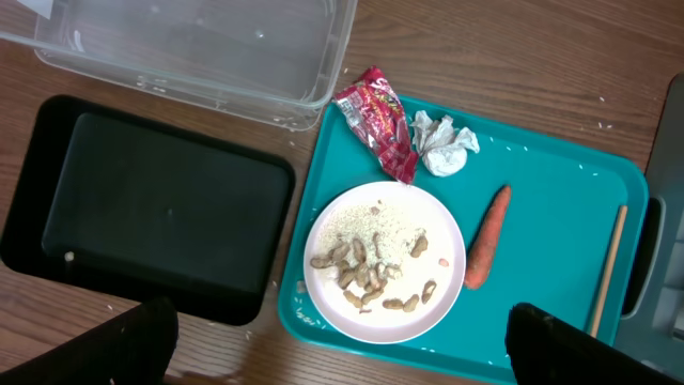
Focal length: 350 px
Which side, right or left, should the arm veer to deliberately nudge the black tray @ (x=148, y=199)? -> left
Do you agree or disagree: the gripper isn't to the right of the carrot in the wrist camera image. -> agree
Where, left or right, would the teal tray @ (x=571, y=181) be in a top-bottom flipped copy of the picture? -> right
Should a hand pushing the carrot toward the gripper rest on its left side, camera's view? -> no
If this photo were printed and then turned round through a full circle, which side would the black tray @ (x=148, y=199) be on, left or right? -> left
